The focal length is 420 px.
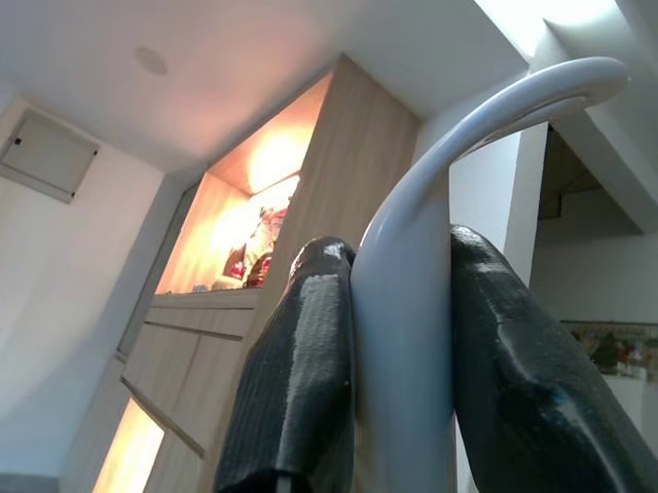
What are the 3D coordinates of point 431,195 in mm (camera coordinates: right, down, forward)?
(18, -8, 71)

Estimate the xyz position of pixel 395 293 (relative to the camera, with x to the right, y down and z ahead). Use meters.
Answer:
(0.012, 0.009, 0.074)

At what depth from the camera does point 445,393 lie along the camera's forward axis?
0.075m

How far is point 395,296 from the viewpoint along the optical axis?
0.074m

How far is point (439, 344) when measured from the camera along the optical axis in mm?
75

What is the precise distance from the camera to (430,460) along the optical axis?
74 millimetres

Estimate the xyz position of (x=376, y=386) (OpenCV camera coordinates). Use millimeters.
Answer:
(9, 28, 78)

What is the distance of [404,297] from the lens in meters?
0.074

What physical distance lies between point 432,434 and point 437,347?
15 mm

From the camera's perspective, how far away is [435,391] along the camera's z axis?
7.5cm

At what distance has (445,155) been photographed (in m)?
0.073

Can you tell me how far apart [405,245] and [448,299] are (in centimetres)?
1.3

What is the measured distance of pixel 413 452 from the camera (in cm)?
7.5

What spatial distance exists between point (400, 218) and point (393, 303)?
15 millimetres

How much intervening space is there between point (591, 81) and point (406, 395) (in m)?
0.061

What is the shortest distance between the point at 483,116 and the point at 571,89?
1.4 centimetres

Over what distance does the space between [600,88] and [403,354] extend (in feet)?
0.181

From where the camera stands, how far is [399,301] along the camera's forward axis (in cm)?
7.5
